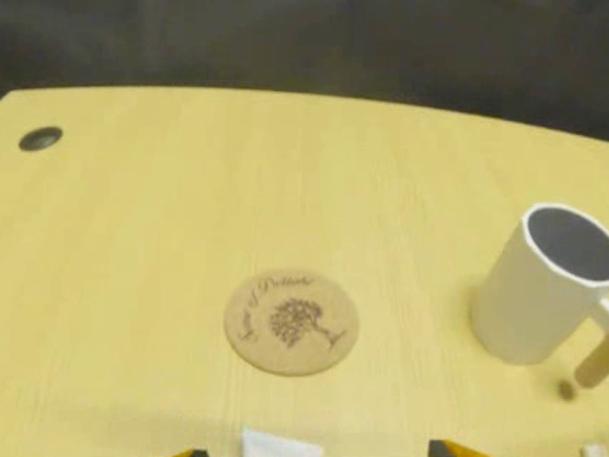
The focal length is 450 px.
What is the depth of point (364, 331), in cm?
32.9
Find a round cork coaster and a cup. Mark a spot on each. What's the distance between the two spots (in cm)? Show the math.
Round cork coaster: at (292, 315), depth ≈ 33.1 cm
Cup: at (557, 272), depth ≈ 24.9 cm
Difference across the image ≈ 16.8 cm
Depth difference = 33.1 - 24.9 = 8.2 cm
Distance = sqrt(difference across the image^2 + depth difference^2) = sqrt(16.8^2 + 8.2^2) = 18.7 cm
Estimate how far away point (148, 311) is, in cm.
32.3
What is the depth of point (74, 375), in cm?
27.1
